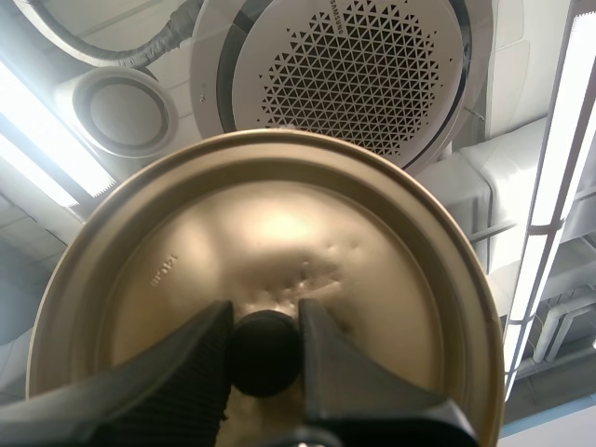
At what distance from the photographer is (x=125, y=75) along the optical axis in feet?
3.416

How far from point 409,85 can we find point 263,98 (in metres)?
0.452

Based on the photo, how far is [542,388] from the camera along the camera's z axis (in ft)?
11.126

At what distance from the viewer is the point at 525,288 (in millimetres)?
2065

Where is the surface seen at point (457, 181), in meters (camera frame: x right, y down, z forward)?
(0.722, -0.196, 1.704)

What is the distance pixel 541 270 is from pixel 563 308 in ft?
4.547

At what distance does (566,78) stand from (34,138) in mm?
1683

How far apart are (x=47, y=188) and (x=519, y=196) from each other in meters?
1.929

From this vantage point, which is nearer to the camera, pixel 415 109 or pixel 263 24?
pixel 263 24

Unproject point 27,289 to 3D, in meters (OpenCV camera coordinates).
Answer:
(-1.921, 0.461, 2.483)

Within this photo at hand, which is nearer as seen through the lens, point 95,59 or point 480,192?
point 95,59

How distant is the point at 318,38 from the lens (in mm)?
978

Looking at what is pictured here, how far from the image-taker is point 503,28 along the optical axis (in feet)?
3.649

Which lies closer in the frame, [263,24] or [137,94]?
[263,24]

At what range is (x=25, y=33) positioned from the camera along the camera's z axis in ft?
3.679

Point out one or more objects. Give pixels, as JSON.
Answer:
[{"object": "gold lid", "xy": [262, 270]}]

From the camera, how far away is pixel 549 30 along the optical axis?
1655mm

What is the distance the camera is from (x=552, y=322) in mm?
2982
